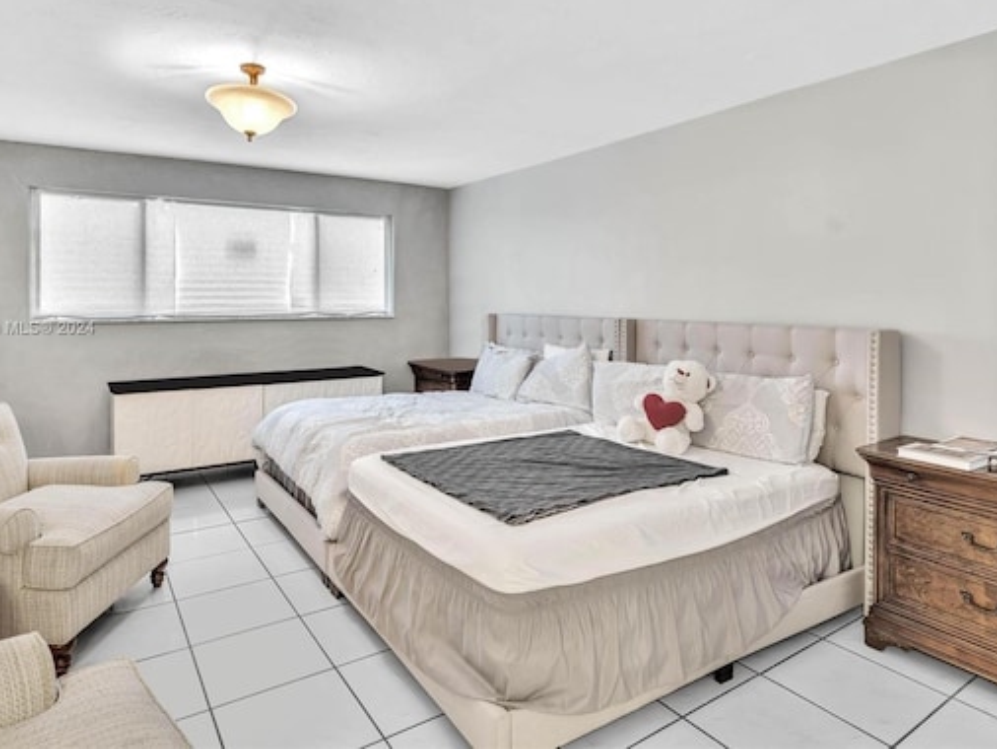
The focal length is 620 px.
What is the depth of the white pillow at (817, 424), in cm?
285.7
